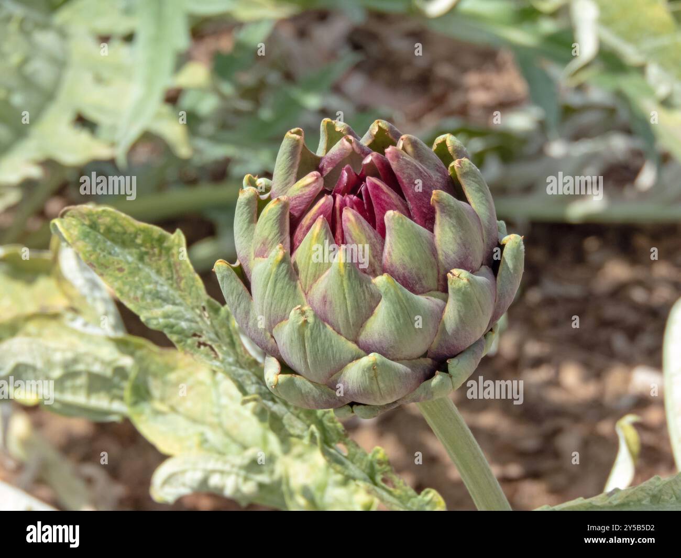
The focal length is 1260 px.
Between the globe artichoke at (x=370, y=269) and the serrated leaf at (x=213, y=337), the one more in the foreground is the globe artichoke.
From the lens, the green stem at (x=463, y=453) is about 426 mm away.
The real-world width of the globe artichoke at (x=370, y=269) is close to 95 mm.
